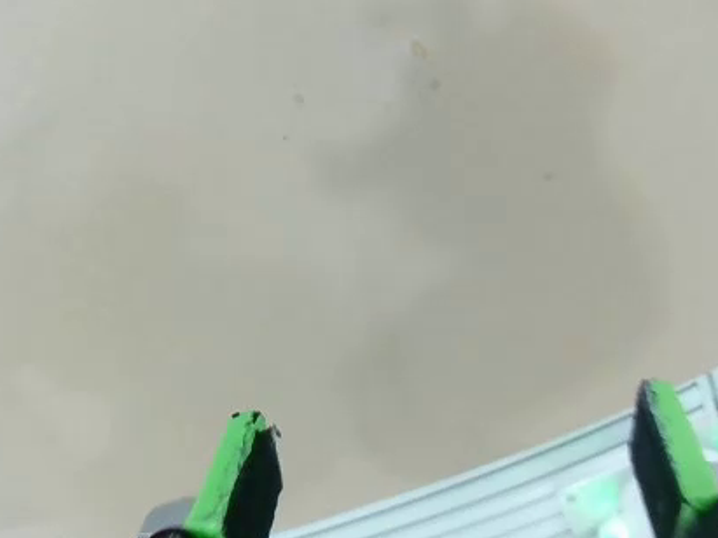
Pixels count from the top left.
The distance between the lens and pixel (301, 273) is 406 mm.
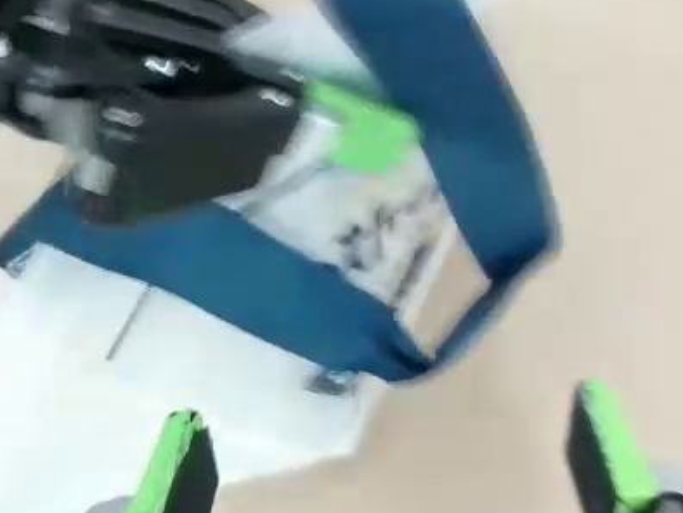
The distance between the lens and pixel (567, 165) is 402 mm.
